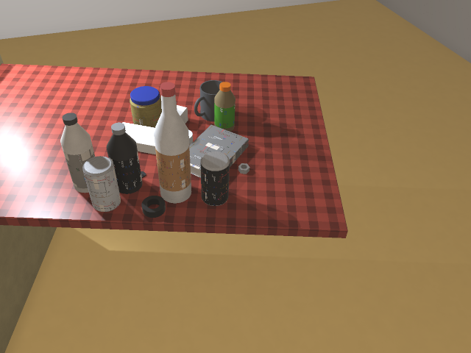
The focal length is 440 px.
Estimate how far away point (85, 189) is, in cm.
105.6
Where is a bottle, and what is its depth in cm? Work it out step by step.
Pixel: (76, 150)
Edges: (64, 156), (92, 149)
Size in pixels = sqrt((92 - 64)^2 + (156 - 149)^2) = 29 px
Actual size: about 6.2 cm
Depth = focal length * actual size / size in pixels = 440 * 6.2 / 29 = 94.1 cm
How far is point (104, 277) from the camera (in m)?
1.845
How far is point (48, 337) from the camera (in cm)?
164.4
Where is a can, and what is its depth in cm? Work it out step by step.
Pixel: (101, 183)
Edges: (95, 156), (109, 210)
Size in pixels = sqrt((109 - 95)^2 + (210 - 156)^2) = 56 px
Actual size: about 13.2 cm
Depth = focal length * actual size / size in pixels = 440 * 13.2 / 56 = 103.7 cm
